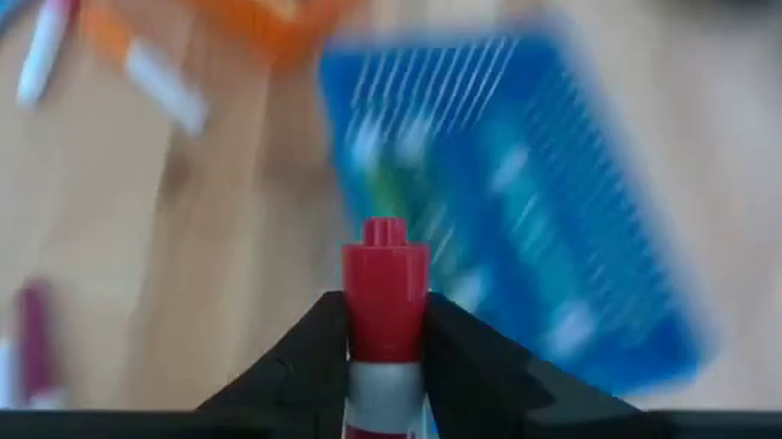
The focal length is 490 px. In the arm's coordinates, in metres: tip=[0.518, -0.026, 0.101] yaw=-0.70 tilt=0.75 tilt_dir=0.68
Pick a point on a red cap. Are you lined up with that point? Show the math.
Red cap: at (384, 277)
Spot straight below the gripper: (385, 308)
Gap right in the picture ~ -0.005 m
Gap up in the picture ~ 0.003 m
Picture right, in the arm's axes = (cos(yaw), sin(yaw)) = (cos(-0.70), sin(-0.70)) = (0.765, -0.644)
Picture up, in the arm's axes = (-sin(yaw), cos(yaw)) = (0.644, 0.765)
Move = gap right * picture right + gap up * picture up = -0.005 * (0.765, -0.644) + 0.003 * (0.644, 0.765) = (-0.002, 0.006) m
Target = tip + move = (0.518, -0.026) + (-0.002, 0.006) = (0.516, -0.020) m
Length of the move = sqrt((-0.002)**2 + 0.006**2) = 0.006 m
Lined up (within 0.02 m)? 0.006 < 0.02, so yes
